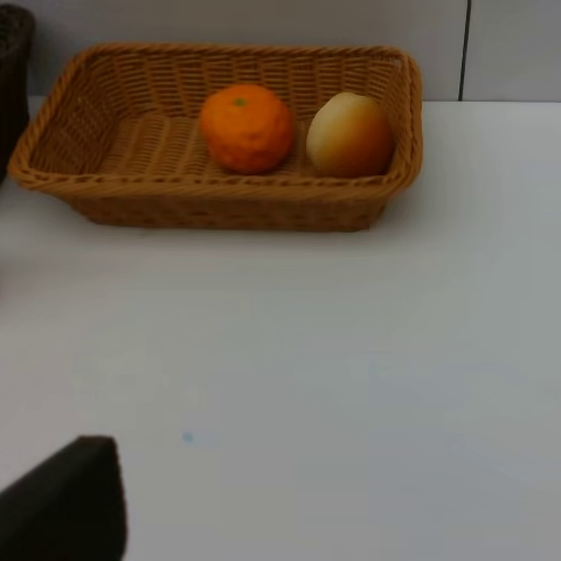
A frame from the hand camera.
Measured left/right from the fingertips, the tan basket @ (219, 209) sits 11.4 centimeters to the left.
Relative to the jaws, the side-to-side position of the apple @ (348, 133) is 1.7 centimeters to the left.
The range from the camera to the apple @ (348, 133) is 52.5 centimeters.
